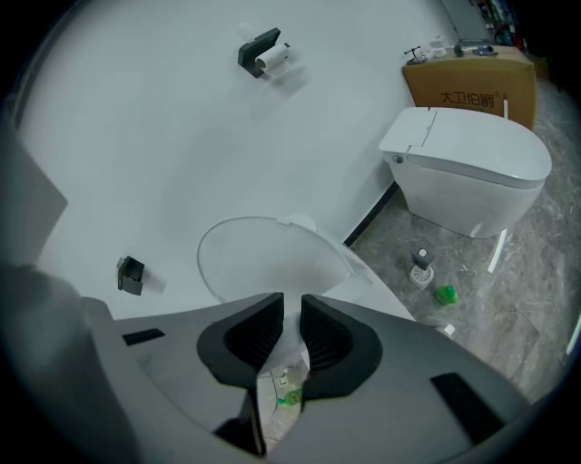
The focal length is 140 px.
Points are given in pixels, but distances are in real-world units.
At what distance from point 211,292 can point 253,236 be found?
7.99 inches

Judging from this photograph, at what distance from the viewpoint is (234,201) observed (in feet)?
1.71

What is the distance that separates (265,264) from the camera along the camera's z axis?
12.85 inches

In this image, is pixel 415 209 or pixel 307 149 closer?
pixel 307 149

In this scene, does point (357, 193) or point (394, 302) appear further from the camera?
point (357, 193)

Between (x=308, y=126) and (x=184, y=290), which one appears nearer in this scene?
(x=308, y=126)

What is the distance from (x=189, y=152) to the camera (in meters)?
0.38

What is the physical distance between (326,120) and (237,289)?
69.8cm

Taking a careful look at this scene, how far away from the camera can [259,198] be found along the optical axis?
55.1cm

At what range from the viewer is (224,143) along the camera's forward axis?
1.352ft

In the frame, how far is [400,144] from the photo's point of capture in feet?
1.30

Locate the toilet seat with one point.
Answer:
(292, 313)

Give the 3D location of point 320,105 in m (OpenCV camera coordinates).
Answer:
(0.121, -0.497, 0.444)

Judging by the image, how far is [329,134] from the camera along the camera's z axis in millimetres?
515

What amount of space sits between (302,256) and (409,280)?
62.3cm

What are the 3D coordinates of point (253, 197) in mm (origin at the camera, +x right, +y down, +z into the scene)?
(-152, -124, 540)

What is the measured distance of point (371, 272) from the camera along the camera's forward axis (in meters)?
0.40

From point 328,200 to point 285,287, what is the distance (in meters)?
0.47
